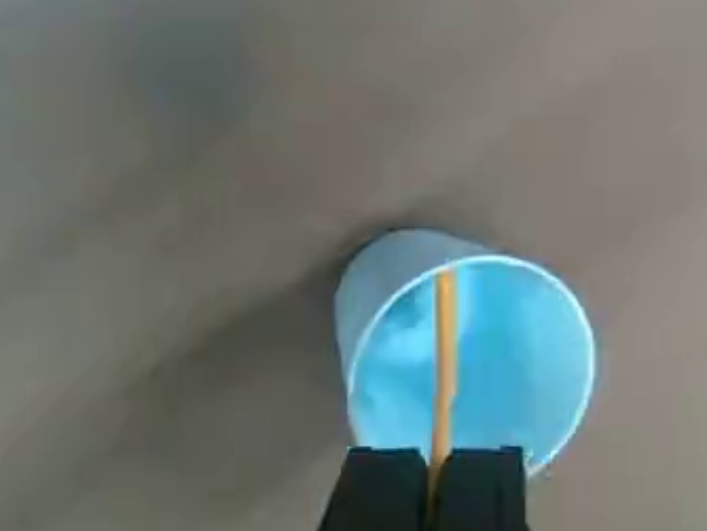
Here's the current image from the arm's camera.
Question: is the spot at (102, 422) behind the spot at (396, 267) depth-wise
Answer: yes

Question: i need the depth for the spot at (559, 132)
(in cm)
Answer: 30.6 cm

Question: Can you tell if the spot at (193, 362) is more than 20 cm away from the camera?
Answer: yes

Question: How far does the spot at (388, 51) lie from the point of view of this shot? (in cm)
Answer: 28.1 cm

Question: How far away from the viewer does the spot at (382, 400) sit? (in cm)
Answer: 29.7 cm

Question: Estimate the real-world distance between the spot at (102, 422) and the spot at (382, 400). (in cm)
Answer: 10.2 cm

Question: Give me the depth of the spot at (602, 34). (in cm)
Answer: 29.3 cm

